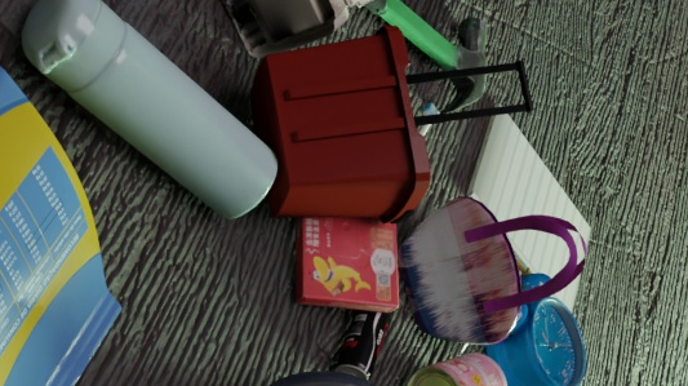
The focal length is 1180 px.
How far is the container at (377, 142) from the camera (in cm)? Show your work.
Edges: (252, 108), (532, 108)
Real size: about 22.9 cm
Apparent size = 532 - 252 = 280 px
Depth = focal length * real size / apparent size = 1180 * 22.9 / 280 = 96.5 cm
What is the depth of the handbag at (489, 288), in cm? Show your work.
Edges: (400, 263), (585, 263)
Real size: about 16.9 cm
Apparent size = 585 - 400 = 185 px
Depth = focal length * real size / apparent size = 1180 * 16.9 / 185 = 107.8 cm
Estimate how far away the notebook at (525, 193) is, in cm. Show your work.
Edges: (496, 116), (572, 308)
Real size: about 22.9 cm
Apparent size = sqrt((572 - 496)^2 + (308 - 116)^2) = 206 px
Depth = focal length * real size / apparent size = 1180 * 22.9 / 206 = 131.2 cm
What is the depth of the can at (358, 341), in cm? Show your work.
Edges: (374, 311), (350, 374)
Real size: about 5.9 cm
Apparent size = sqrt((374 - 350)^2 + (374 - 311)^2) = 67 px
Depth = focal length * real size / apparent size = 1180 * 5.9 / 67 = 103.9 cm
